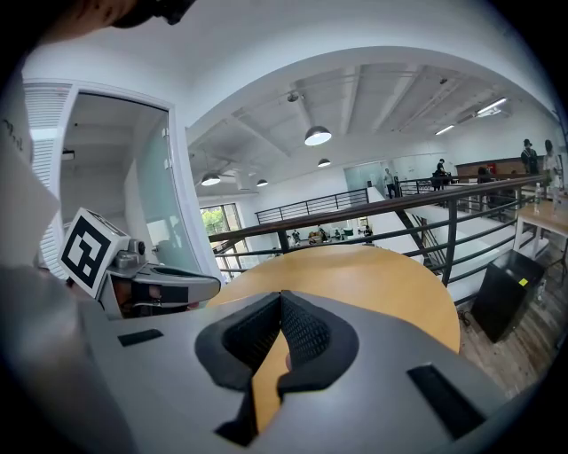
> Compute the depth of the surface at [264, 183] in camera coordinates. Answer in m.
About 6.01 m
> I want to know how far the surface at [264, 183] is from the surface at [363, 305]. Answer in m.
About 6.15 m
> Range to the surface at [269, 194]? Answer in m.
About 6.80 m
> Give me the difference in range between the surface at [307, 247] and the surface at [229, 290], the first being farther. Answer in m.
About 0.34 m
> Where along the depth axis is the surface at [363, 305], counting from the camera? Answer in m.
About 0.36 m
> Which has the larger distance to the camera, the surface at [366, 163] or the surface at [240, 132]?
The surface at [366, 163]
